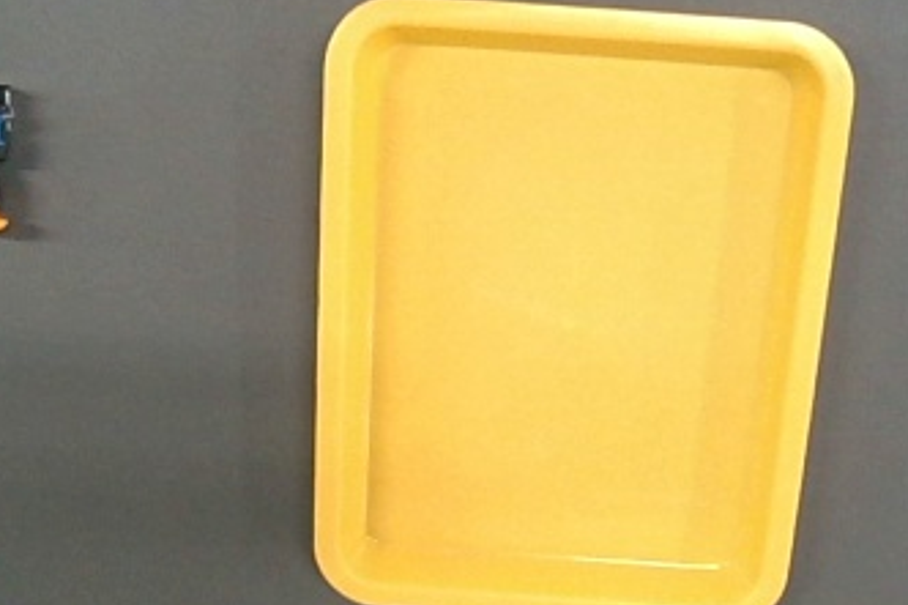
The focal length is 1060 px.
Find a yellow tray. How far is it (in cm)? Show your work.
Position in the image: (581, 203)
Edges: (321, 296), (820, 331)
Span in the image = sqrt((820 - 321)^2 + (331 - 296)^2) = 500 px
Actual span: about 26.5 cm
Distance from the camera = focal length * actual span / span in the image = 1060 * 26.5 / 500 = 56.2 cm
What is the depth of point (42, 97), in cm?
57.0
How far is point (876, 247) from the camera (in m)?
0.575
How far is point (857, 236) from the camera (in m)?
0.574
